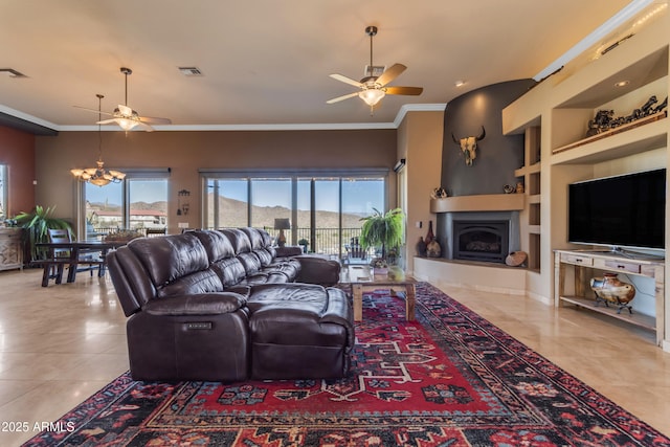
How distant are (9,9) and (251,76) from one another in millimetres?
2660

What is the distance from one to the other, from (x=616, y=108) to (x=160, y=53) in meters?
5.69

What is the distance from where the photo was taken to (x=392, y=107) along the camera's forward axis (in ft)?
20.8

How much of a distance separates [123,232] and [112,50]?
10.3 ft

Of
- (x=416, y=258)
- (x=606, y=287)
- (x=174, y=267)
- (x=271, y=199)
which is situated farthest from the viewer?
(x=271, y=199)

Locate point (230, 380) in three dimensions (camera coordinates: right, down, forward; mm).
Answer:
(-680, 1024, 2127)

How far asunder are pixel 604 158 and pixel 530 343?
2.46 metres

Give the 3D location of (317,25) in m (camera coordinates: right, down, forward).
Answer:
(-0.19, -2.23, 3.67)

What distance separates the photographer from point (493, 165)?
5344mm

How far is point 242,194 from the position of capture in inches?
303

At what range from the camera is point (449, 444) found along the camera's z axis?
158 cm

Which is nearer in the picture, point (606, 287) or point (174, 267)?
point (174, 267)

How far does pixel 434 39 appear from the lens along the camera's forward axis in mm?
3980

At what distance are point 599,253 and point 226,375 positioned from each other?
390 cm

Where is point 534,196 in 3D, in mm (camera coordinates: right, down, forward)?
(2879, -393, 4707)

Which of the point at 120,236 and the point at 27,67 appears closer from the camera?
the point at 27,67

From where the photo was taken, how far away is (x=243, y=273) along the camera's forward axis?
361cm

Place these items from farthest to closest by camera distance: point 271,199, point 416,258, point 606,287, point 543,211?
point 271,199
point 416,258
point 543,211
point 606,287

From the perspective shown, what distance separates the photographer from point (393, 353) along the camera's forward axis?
8.77ft

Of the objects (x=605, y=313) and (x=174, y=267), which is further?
(x=605, y=313)

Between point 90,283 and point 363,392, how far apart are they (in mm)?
5663

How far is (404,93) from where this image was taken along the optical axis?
3.86m
